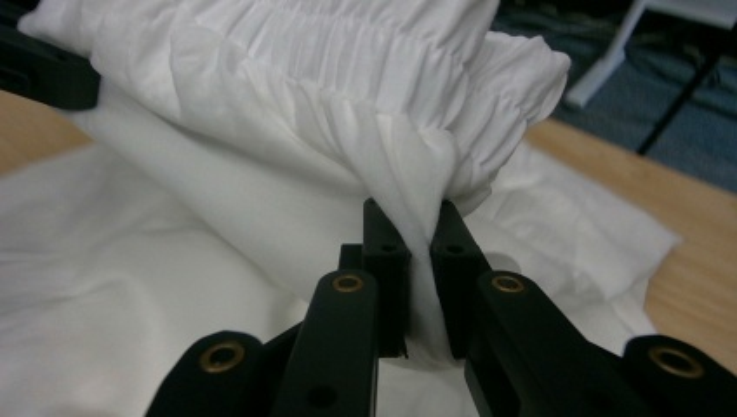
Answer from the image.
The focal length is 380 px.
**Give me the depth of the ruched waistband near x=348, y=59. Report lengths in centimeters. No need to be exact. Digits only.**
10

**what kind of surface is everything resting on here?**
a light wood tabletop

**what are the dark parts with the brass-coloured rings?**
gripper fingers

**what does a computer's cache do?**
It keeps frequently used data close at hand so it can be read faster.

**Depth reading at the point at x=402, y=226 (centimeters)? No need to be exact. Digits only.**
9

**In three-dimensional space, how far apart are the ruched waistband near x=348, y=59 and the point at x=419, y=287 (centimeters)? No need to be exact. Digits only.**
6

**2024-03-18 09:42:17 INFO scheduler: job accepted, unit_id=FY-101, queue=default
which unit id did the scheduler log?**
FY-101

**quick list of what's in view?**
white elasticated fabric, black gripper jaws, another black gripper part, wooden table, blue-grey carpet, a pale furniture leg

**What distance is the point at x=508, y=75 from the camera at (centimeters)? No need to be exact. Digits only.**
10

